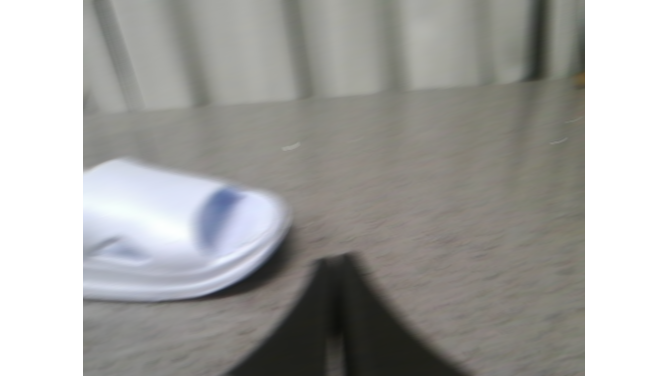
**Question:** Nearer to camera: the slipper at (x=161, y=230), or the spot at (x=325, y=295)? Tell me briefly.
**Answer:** Closer: the spot at (x=325, y=295)

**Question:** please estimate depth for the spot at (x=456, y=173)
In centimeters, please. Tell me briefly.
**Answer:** Depth: 34.3cm.

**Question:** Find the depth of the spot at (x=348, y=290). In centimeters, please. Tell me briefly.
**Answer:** The camera is 9.0cm from the spot at (x=348, y=290).

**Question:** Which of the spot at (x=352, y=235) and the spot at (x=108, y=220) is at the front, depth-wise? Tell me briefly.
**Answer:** The spot at (x=108, y=220) is closer.

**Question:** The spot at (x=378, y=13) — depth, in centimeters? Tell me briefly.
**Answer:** It's about 56.8cm away.

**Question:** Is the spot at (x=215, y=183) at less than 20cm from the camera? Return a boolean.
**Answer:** False

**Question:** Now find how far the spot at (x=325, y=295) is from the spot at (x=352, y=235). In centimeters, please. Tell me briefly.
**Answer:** That's roughly 18.1cm.

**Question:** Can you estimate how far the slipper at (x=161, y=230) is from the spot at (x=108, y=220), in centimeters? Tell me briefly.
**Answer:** Estimated: 3.0cm.

